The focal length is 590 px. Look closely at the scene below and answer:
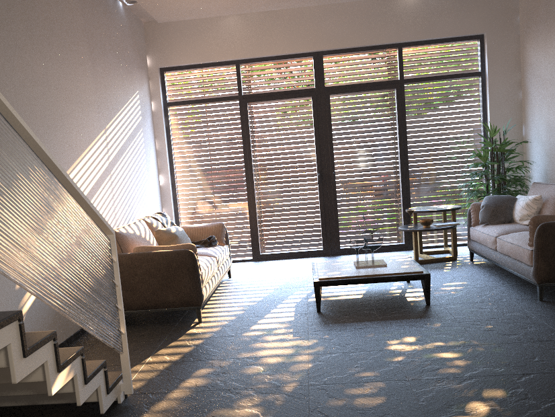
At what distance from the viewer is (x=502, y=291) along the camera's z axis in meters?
5.70

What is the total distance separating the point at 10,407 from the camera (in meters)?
3.61

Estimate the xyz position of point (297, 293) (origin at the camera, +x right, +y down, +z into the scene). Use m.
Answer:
(0.22, 0.91, 6.31)

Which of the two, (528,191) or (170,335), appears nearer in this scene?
(170,335)

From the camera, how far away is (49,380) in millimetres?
2643

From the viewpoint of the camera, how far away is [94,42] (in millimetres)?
6360

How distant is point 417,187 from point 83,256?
6.42 m

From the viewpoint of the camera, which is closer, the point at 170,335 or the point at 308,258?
the point at 170,335

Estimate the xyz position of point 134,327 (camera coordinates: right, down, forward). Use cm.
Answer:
(-132, 110, 541)

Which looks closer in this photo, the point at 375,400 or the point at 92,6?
the point at 375,400

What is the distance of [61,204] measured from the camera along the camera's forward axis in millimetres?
2828

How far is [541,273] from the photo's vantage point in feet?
17.1

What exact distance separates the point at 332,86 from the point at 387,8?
1.25 m

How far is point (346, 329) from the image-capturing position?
189 inches

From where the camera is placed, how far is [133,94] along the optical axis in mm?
7684

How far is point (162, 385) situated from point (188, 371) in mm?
279

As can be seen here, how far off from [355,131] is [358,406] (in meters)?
5.87

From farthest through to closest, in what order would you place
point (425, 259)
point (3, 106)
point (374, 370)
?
point (425, 259) → point (374, 370) → point (3, 106)

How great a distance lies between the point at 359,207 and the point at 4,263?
6.88 m

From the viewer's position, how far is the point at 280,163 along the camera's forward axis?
8.75m

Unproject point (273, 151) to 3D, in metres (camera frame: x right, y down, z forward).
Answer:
(-0.06, -0.82, 8.74)

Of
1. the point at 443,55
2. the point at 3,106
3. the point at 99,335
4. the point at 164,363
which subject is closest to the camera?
the point at 3,106

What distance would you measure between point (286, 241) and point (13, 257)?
6620 millimetres
